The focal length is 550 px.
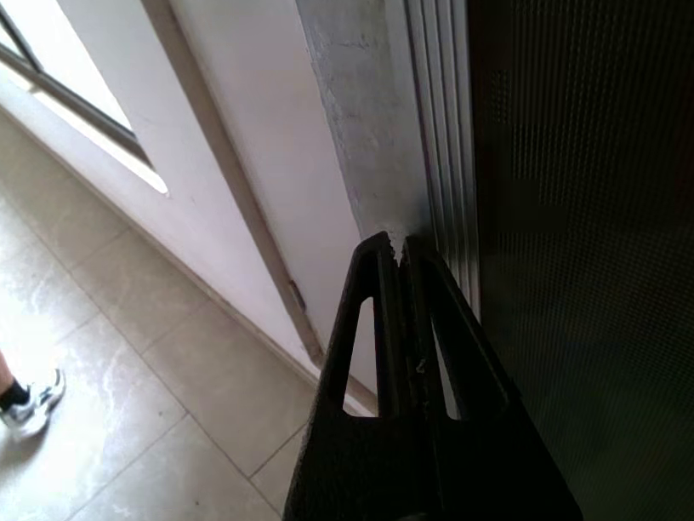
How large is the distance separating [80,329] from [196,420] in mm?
619

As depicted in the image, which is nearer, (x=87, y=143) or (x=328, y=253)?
(x=328, y=253)

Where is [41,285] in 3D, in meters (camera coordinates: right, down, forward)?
(-1.140, 0.091, 2.065)

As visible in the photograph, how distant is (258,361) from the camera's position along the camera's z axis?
1.630m

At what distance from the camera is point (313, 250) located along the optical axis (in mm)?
968

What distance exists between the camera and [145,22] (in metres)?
0.779

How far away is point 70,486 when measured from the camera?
59.24 inches

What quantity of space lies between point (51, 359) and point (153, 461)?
23.36 inches

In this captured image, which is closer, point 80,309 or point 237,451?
point 237,451

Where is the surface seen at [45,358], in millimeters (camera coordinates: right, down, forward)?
(-995, 322, 1825)

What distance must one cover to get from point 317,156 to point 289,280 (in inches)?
19.68

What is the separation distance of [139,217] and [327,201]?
4.379ft

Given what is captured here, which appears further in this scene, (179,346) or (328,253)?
(179,346)

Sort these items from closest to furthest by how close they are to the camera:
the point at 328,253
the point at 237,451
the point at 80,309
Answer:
the point at 328,253, the point at 237,451, the point at 80,309

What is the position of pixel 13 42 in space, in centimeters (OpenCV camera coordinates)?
(-117.6, -76.8, 195.7)

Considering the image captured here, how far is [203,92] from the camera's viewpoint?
85.5 centimetres

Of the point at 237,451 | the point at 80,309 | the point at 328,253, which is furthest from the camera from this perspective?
the point at 80,309

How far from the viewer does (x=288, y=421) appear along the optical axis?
4.878ft

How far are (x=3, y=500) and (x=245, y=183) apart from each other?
1.221m

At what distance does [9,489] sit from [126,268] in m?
0.791

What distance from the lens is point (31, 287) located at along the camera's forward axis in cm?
207.2

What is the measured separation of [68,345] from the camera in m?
1.842

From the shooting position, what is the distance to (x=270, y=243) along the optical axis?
1.104 meters
